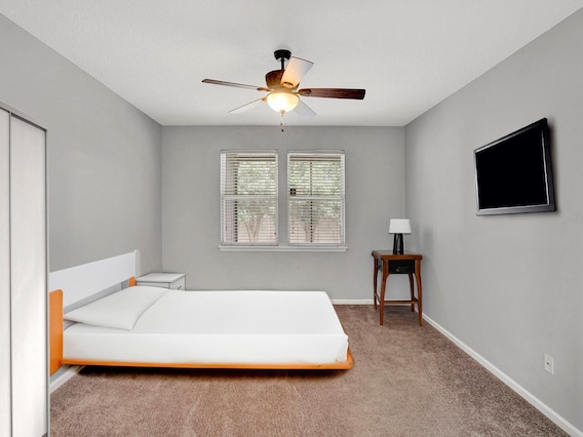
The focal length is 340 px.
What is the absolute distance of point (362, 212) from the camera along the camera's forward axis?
4816 millimetres

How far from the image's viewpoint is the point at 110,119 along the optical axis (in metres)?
3.36

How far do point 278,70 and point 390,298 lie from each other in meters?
3.50

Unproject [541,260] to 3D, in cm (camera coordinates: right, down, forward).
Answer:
(171, 29, 235)

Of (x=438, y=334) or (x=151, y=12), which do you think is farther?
(x=438, y=334)

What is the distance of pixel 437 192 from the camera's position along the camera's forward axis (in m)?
3.88

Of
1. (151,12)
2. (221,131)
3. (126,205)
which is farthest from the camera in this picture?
(221,131)

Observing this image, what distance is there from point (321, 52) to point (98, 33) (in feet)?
5.25

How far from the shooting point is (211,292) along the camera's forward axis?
3741mm

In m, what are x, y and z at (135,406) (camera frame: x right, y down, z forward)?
(-1.06, 1.29, 2.28)

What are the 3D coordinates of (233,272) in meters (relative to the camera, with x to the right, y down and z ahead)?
(-0.83, 0.77, 4.78)

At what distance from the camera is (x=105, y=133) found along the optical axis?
328 cm

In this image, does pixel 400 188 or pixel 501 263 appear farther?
pixel 400 188

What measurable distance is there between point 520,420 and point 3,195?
3.16 metres

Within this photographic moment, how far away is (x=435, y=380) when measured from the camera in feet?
8.86

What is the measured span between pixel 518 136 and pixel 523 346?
1.53 m

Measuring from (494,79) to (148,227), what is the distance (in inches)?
158

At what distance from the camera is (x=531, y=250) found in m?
2.44

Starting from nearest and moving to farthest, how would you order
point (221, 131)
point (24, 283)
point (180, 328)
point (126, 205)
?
point (24, 283) < point (180, 328) < point (126, 205) < point (221, 131)

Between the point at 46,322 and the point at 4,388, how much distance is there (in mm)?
342

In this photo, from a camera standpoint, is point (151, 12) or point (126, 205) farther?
point (126, 205)

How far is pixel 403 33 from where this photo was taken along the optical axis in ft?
7.69

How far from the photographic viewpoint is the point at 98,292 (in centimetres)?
316
